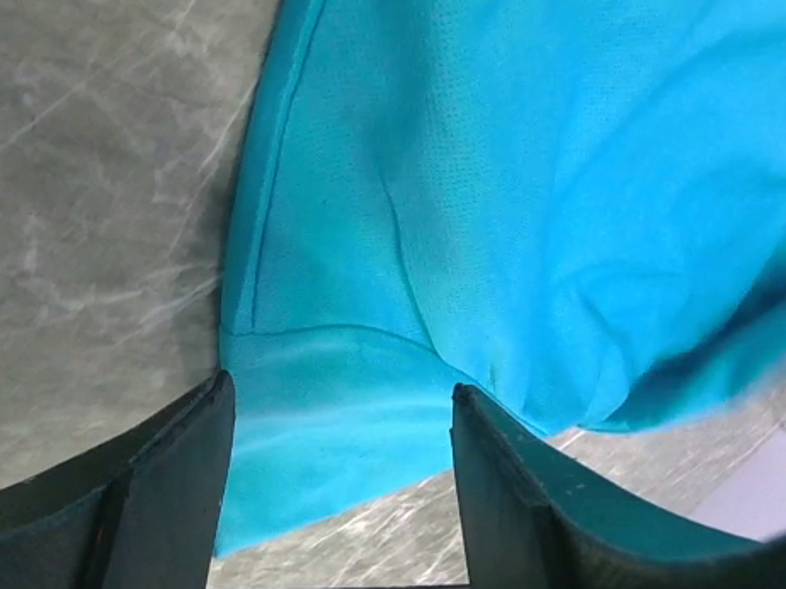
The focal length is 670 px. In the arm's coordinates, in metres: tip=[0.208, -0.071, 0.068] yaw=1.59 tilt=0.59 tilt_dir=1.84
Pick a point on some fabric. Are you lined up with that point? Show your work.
Fabric: pixel (580, 154)
Spot straight below the gripper: (247, 275)
Error right in the picture ≈ 0.125 m
Error up in the picture ≈ 0.000 m
Picture right, in the arm's axes = (cos(yaw), sin(yaw)) = (cos(1.59), sin(1.59)) = (-0.019, 1.000)
Picture up, in the arm's axes = (-sin(yaw), cos(yaw)) = (-1.000, -0.019)
Move = error right × picture right + error up × picture up = 0.125 × (-0.019, 1.000) + 0.000 × (-1.000, -0.019) = (-0.002, 0.125) m
Target = tip + move = (0.208, -0.071) + (-0.002, 0.125) = (0.206, 0.054) m
Length of the move = √((-0.002)² + 0.125²) = 0.125 m
Lined up (within 0.02 m)? 0.125 ≥ 0.02, so no
